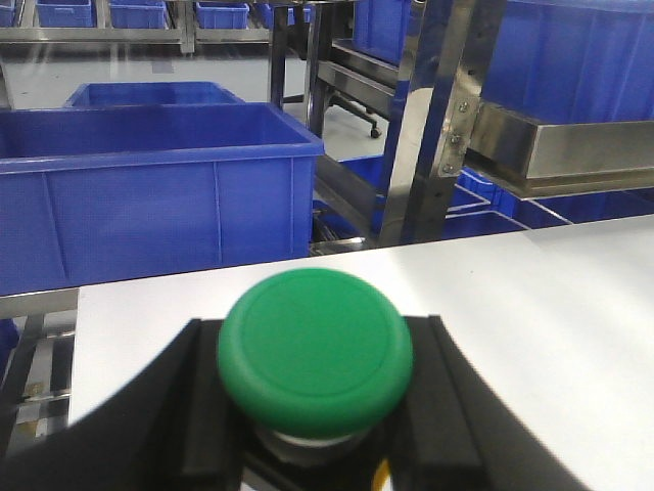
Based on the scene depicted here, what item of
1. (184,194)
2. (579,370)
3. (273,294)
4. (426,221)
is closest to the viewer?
(273,294)

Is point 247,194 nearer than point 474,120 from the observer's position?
Yes

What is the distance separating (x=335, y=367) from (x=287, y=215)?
61.0cm

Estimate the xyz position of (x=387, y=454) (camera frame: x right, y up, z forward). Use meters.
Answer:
(0.014, -0.044, 0.097)

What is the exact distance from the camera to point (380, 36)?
124.1 cm

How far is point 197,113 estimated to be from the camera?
91.7 centimetres

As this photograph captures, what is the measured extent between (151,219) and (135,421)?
587mm

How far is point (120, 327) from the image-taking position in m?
0.523

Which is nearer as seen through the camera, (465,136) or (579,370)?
(579,370)

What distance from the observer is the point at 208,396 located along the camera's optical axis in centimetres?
9.3

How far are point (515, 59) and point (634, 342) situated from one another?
43.1 cm

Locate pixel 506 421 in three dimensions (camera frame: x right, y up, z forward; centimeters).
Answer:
(3.1, -3.2, 8.1)

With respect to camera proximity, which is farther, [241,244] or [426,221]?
[426,221]

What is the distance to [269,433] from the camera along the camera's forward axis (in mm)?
82

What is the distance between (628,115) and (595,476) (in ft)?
1.515

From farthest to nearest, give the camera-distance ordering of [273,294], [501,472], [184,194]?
[184,194] > [273,294] > [501,472]

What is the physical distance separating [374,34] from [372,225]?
68.1cm

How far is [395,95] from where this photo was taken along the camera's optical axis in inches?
26.89

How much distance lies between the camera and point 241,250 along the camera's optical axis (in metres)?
0.693

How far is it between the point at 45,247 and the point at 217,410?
0.600 m

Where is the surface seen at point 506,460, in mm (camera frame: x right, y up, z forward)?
(27, -33, 71)

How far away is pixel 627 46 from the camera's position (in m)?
0.618

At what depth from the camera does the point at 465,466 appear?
7.1cm
